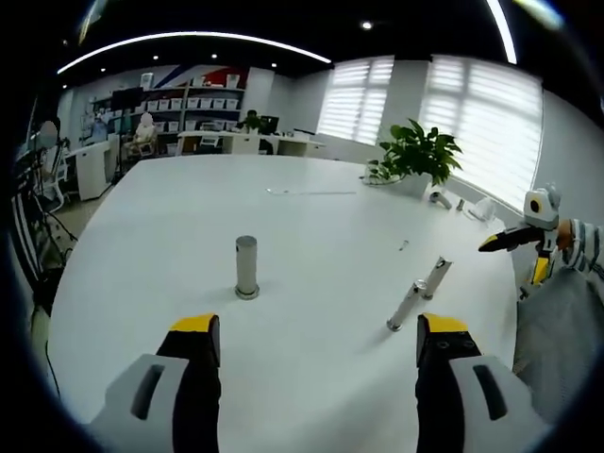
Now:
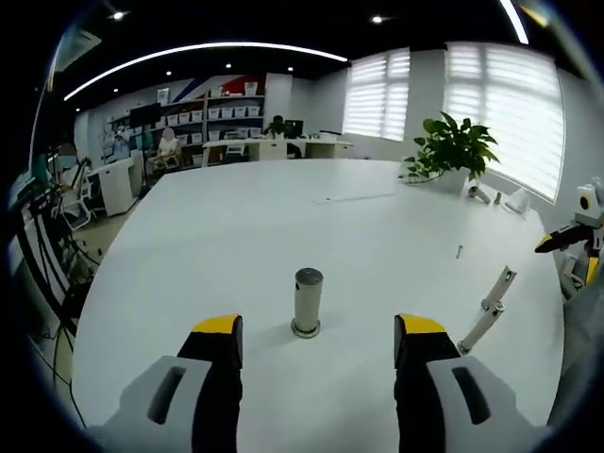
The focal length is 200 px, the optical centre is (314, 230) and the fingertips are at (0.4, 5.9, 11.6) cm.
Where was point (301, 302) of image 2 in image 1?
[242, 263]
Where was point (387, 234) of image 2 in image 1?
[337, 225]
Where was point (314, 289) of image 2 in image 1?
[251, 251]
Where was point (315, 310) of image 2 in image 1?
[253, 274]
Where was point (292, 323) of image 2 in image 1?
[235, 286]
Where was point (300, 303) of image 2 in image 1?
[242, 264]
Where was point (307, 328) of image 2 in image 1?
[247, 291]
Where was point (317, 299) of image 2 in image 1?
[254, 262]
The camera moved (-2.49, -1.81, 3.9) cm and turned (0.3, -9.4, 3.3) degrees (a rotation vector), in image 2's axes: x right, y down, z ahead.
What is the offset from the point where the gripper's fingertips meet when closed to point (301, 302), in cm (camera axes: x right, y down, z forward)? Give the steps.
Same point in image 1: (242, 263)
Lens distortion: small
With the camera's turn undone = (242, 263) rotated by (-0.3, 9.4, -3.3) degrees = (279, 266)
Shift in y = 266 − 302 = -36 px
Pixels from centre = 266 − 230 = 36 px
Depth = (focal length × move down − pixels from centre × move ahead) / shift = (200 × (-1.81) − 36 × 3.9) / (-36) = (-362 − 140.4) / (-36) = -502.4 / (-36) = 14.0 cm
Right of the camera ≈ -1.0 cm
Down from the camera ≈ 5.2 cm
Offset = (right, down, depth) − fingertips = (-1.0, 5.2, 14.0) − (0.4, 5.9, 11.6) = (-1.4, -0.7, 2.4) cm
Would closing now pinch that exact spot? no
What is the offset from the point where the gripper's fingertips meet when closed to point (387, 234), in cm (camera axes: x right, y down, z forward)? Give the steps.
Same point in image 1: (337, 225)
Lens distortion: too large to triangulate
Depth ≈ 33.4 cm
Right of the camera ≈ 12.7 cm
Down from the camera ≈ 0.7 cm
Offset = (right, down, depth) − fingertips = (12.7, 0.7, 33.4) − (0.4, 5.9, 11.6) = (12.3, -5.2, 21.8) cm
Would closing now pinch that exact spot? no
